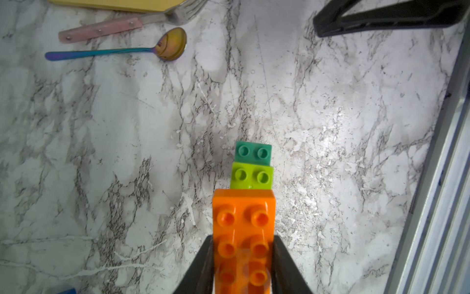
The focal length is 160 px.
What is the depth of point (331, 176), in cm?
23.4
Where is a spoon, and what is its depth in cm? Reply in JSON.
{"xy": [169, 49], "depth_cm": 21.0}
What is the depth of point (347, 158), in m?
0.234
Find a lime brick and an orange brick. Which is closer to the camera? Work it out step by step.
Lime brick: pixel (250, 176), depth ≈ 10.5 cm
Orange brick: pixel (243, 209), depth ≈ 7.3 cm
Comparison: 7.3 < 10.5
Closer: orange brick
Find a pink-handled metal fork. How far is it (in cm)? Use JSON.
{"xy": [177, 15], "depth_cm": 22.5}
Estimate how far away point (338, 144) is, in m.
0.233
